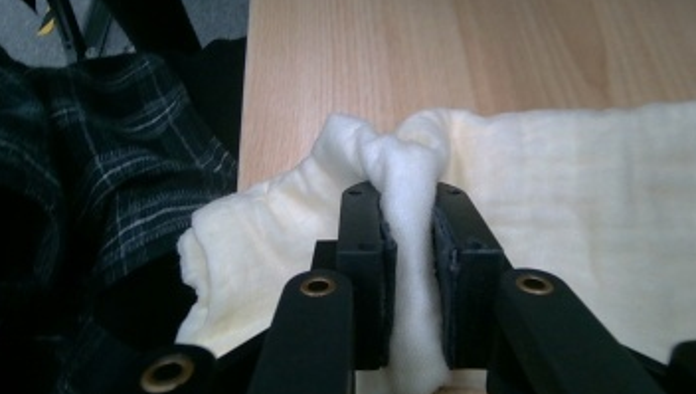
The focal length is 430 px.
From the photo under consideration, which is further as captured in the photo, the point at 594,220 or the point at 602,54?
the point at 602,54

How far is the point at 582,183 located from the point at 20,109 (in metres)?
0.232

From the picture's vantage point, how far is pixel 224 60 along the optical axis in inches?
10.10

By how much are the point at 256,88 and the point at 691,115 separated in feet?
0.467

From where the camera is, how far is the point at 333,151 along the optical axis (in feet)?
0.360

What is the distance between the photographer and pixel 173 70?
0.260 meters

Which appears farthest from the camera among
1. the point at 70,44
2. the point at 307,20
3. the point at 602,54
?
the point at 70,44

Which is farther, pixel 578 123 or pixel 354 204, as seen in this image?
pixel 578 123

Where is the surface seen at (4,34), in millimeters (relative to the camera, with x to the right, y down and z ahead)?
(-1035, -491, 1321)

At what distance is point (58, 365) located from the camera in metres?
0.180

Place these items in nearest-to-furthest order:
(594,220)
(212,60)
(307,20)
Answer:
(594,220) < (307,20) < (212,60)

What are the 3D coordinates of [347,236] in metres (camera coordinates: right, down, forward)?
(0.000, 0.007, 0.077)

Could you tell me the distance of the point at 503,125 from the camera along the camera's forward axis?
0.130 meters

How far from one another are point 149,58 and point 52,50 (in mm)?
1250

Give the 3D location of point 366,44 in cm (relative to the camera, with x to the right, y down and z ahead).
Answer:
(0.7, -5.7, 15.9)

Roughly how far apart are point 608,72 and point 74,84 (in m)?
0.267

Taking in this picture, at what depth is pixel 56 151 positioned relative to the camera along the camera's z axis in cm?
20.5

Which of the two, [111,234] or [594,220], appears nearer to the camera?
[594,220]

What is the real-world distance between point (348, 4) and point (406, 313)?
13.4cm

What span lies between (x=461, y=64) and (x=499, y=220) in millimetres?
66

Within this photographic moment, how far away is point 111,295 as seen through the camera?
18.2 centimetres

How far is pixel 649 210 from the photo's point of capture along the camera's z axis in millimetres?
112

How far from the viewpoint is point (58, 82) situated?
240 mm
